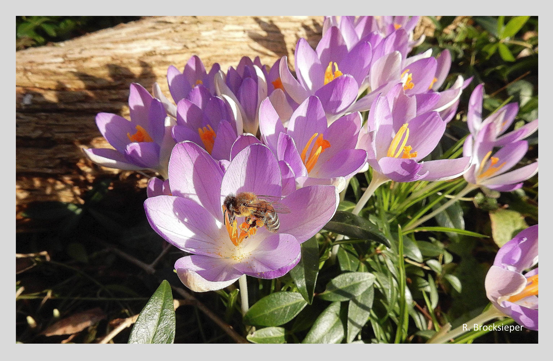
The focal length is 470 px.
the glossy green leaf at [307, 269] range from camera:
13.5 cm
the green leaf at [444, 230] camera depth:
16.6 cm
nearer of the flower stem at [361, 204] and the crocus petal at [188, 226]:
The crocus petal
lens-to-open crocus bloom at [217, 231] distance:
12.7 cm
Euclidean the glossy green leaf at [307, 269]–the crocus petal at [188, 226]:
3.6 cm
